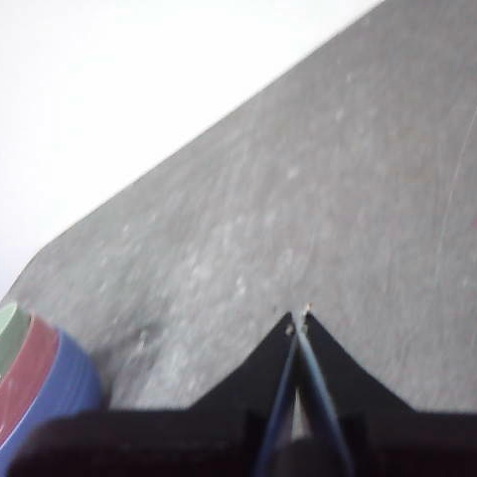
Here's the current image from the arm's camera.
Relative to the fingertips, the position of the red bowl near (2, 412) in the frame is lower.
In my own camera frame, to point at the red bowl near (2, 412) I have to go down.
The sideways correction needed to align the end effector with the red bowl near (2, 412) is 19.9 cm to the left.
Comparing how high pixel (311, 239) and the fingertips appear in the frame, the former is higher.
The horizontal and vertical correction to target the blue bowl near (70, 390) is 17.3 cm to the left and 16.0 cm down.
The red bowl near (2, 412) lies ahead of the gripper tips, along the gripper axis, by 12.3 cm.
